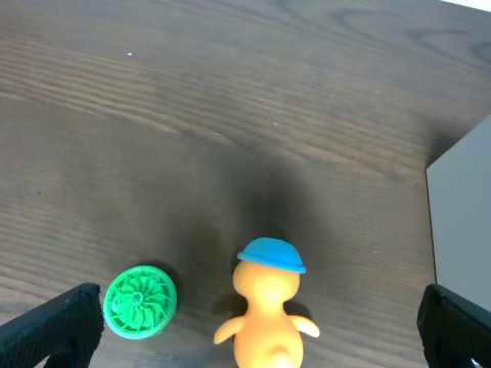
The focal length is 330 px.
- three-part end effector move to the duck: Right 9 millimetres / down 120 millimetres / forward 79 millimetres.
- fingertips to the blue cap along approach axis: 132 millimetres.
